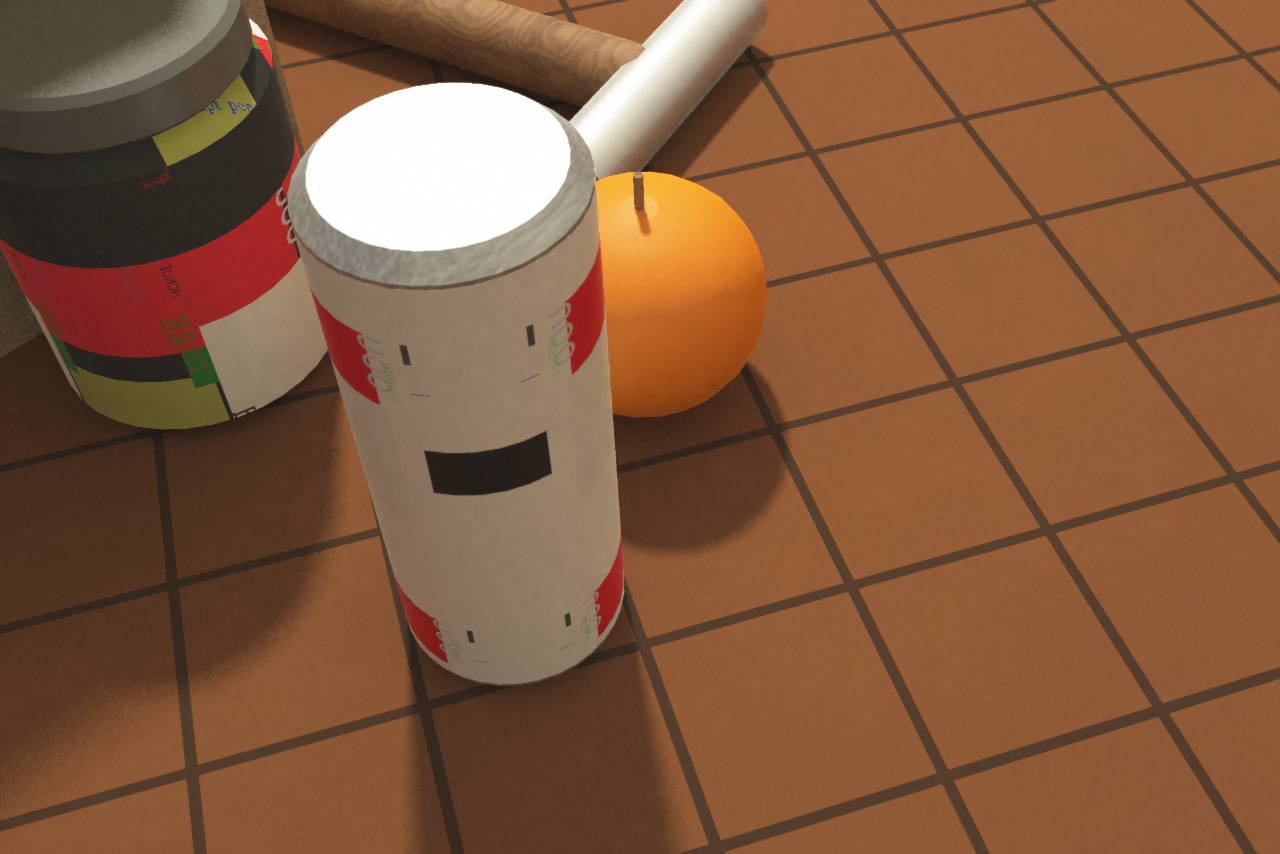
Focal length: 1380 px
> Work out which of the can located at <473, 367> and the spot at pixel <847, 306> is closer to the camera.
The can located at <473, 367>
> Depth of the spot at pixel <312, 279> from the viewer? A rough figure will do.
24 cm
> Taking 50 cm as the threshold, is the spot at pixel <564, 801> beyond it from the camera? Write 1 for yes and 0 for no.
0
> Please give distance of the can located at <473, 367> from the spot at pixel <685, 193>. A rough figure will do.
13 cm
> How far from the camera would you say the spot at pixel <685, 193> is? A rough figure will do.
35 cm
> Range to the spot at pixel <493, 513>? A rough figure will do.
27 cm
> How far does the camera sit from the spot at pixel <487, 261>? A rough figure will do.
22 cm
